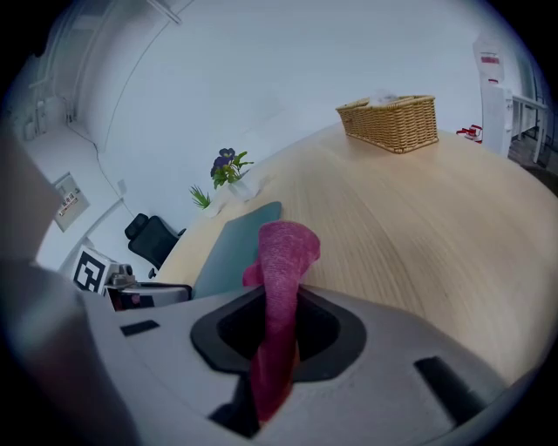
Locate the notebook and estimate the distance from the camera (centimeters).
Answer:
(236, 239), 23.3 centimeters

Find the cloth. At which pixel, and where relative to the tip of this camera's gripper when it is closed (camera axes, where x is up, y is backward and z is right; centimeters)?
(283, 253), offset (2.6, 0.7, 1.0)

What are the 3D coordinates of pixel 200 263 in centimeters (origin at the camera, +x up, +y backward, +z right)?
(-10.4, -27.1, -18.5)

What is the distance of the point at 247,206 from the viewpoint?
364 millimetres

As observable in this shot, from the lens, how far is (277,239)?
0.105 meters

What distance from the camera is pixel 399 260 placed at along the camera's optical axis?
0.292 feet

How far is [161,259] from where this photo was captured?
1.276 meters

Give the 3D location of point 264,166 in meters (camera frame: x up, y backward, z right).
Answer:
(0.269, -0.644, -0.080)

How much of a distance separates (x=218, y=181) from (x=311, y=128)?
0.716 meters

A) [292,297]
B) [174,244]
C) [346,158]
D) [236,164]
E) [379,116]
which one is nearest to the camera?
[292,297]

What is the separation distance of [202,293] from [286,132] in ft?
2.975

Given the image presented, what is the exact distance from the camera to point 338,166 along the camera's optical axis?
0.264 m

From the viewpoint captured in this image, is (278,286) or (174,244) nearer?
(278,286)

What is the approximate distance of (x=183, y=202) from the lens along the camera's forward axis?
3.946 ft

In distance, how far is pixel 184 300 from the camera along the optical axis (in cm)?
16.0

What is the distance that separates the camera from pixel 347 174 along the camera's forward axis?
0.225 meters

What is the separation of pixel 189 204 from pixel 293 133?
3.913 ft

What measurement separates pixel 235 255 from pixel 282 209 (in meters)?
0.120

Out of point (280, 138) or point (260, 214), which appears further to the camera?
point (280, 138)
